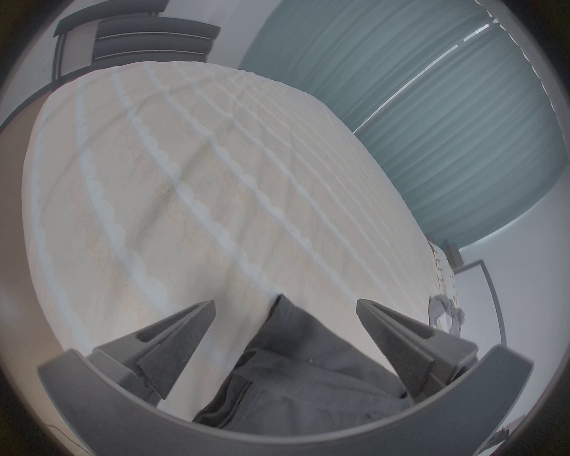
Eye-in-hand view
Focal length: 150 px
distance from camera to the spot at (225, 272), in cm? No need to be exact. 13 centimetres or so.
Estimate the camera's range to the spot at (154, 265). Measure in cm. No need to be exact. It's 10 centimetres away.
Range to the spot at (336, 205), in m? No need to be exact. Somewhere near 0.30 metres.
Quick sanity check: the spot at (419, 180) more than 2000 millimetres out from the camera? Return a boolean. false
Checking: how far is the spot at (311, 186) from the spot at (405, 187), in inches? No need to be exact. Around 60 inches, point to point.
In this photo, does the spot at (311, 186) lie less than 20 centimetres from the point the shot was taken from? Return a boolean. false
